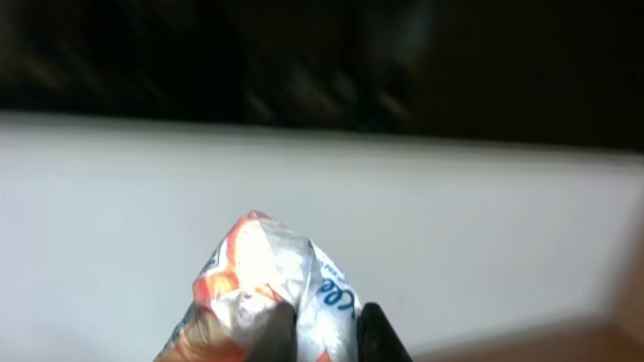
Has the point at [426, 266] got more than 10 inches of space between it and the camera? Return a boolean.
true
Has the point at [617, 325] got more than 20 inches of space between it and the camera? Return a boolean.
true
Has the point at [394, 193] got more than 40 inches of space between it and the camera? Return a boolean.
false
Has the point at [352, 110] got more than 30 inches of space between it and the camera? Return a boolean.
false
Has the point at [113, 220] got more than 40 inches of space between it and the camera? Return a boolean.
false
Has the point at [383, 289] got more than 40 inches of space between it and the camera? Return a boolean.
false
